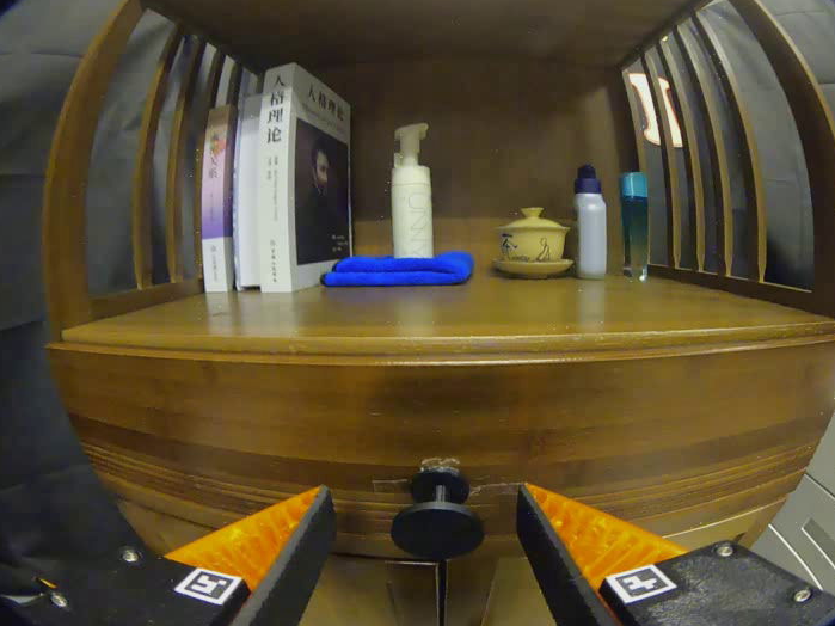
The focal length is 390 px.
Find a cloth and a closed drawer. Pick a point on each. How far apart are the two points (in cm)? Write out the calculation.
Cloth: pixel (399, 269), depth ≈ 35.5 cm
Closed drawer: pixel (449, 413), depth ≈ 16.4 cm
Difference in the image plane ≈ 10.9 cm
Depth difference = 35.5 − 16.4 = 19.1 cm
Straight-line distance = √(difference in the image plane² + depth difference²) = √(10.9² + 19.1²) = 22.0 cm
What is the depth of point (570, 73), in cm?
42.2
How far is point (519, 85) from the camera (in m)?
0.434
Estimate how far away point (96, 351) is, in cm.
17.8
